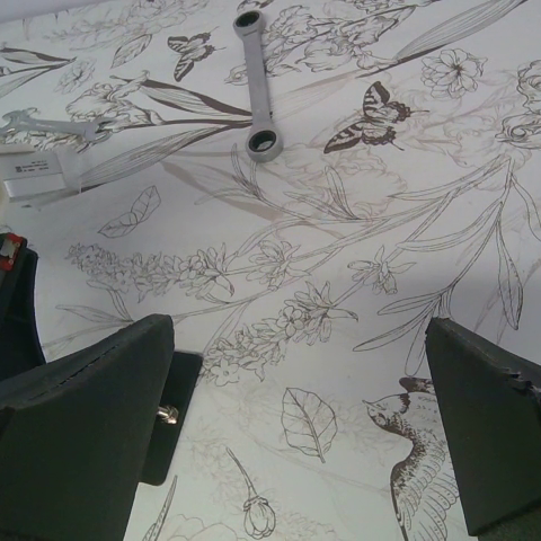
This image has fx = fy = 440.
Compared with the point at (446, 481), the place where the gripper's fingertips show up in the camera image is higher.
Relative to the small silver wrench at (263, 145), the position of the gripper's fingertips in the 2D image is lower.
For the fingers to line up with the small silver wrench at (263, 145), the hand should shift 3.3 cm to the left.
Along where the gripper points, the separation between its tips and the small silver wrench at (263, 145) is 25.8 cm.
